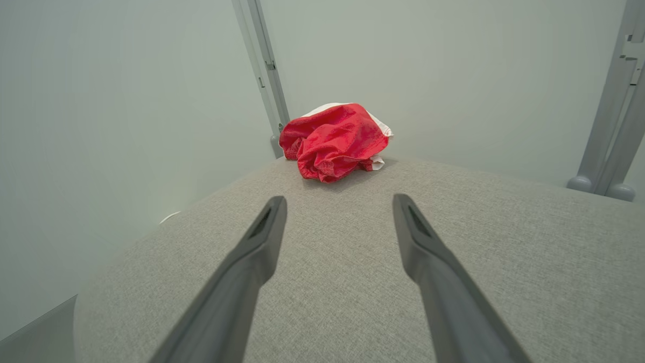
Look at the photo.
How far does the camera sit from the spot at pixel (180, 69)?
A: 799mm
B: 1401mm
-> A
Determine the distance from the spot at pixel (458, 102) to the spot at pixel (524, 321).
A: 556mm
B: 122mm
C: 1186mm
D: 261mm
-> A
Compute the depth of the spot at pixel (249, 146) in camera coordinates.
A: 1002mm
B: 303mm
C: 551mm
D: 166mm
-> A
